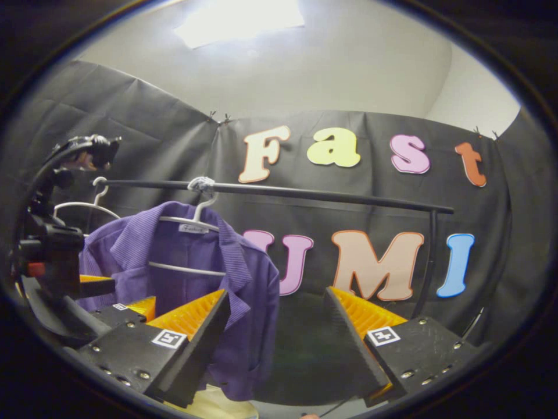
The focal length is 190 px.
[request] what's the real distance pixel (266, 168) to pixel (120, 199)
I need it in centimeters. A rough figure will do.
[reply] Estimated: 68cm.
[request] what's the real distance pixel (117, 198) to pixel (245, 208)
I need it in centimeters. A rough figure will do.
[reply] Estimated: 58cm.
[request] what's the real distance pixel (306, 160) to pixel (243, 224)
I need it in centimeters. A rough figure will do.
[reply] Estimated: 43cm.
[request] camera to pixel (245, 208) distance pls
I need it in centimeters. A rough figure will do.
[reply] About 82cm.
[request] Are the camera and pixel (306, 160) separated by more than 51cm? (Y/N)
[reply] Y.
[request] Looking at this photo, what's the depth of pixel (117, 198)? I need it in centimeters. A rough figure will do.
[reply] I'd say 53cm.
